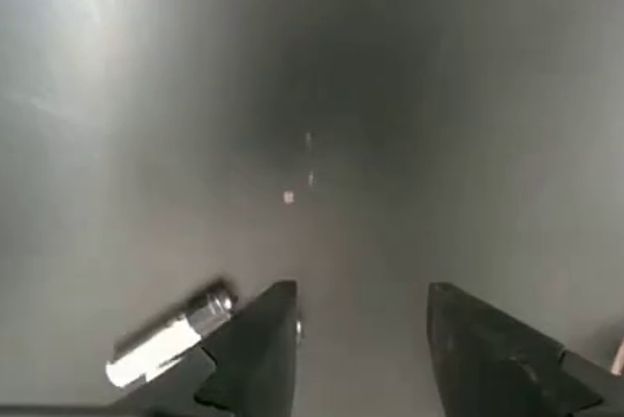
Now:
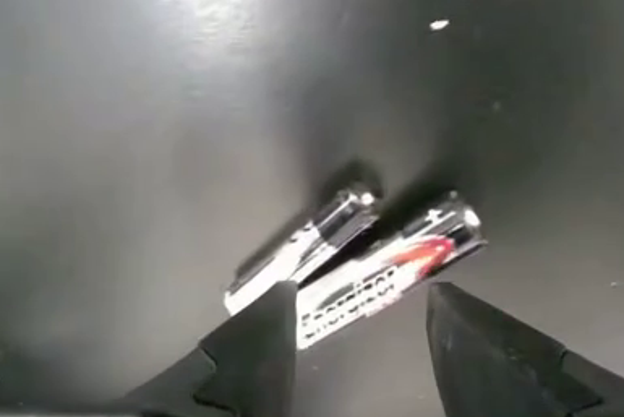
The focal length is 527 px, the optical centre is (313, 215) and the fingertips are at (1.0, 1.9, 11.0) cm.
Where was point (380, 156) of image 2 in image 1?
[240, 275]
